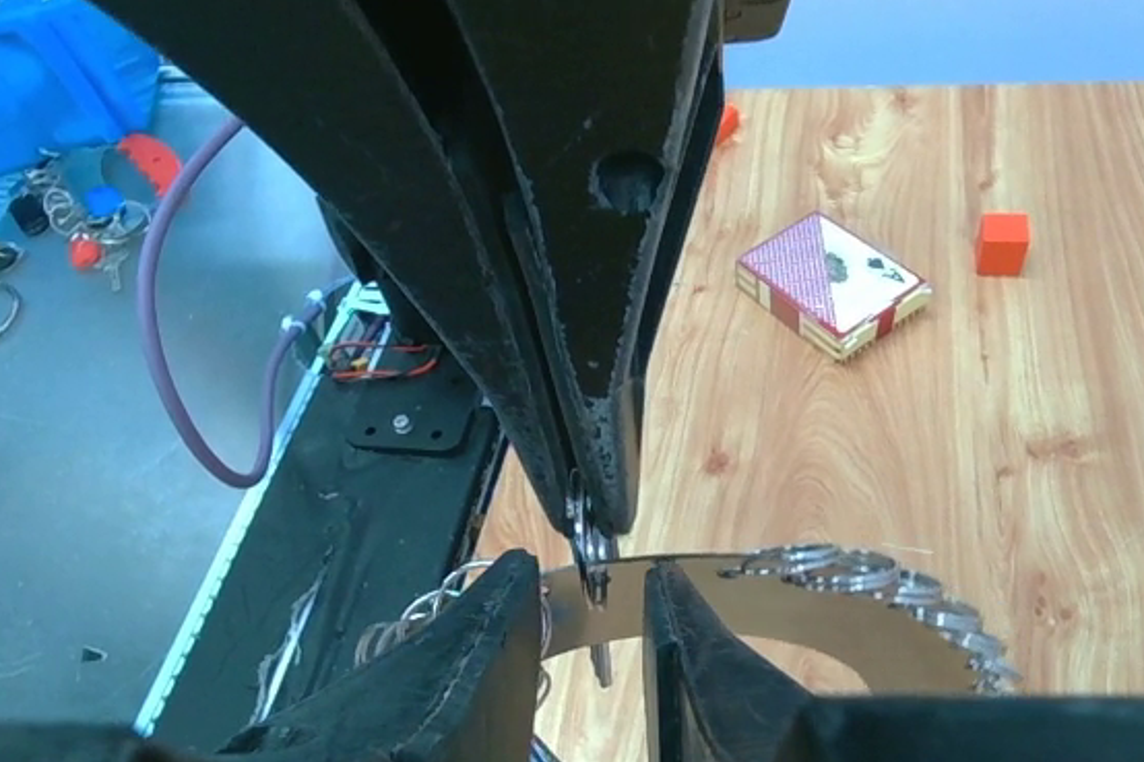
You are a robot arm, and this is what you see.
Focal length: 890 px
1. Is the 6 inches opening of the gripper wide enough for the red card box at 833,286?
yes
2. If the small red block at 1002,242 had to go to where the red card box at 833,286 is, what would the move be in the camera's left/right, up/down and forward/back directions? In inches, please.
4 inches left, 1 inch down and 0 inches forward
